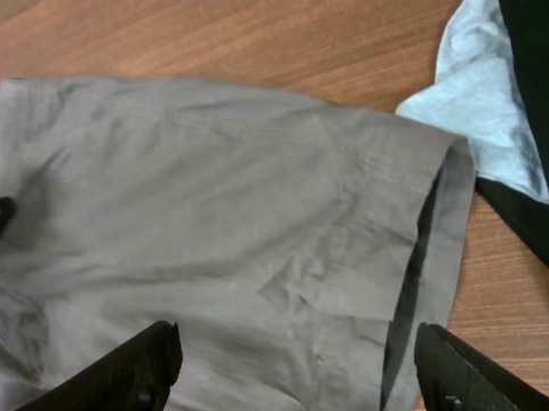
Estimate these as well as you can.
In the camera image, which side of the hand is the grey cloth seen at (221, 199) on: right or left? Left
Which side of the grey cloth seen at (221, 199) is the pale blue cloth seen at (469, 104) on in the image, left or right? Right
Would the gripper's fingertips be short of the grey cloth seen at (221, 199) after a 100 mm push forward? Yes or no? Yes
